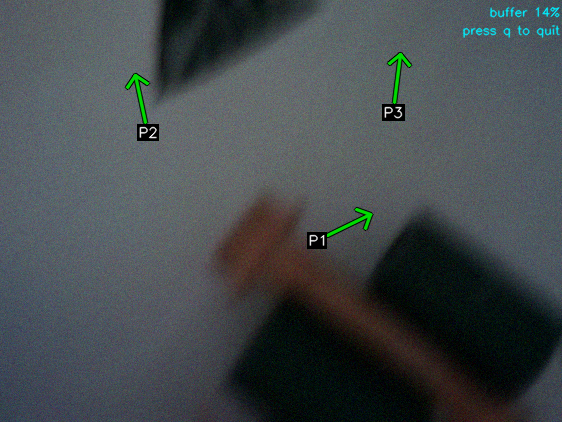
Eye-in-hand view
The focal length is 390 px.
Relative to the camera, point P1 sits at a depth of 19cm.
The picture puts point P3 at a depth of 19cm.
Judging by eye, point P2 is 18cm from the camera.
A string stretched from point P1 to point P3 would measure 8cm.
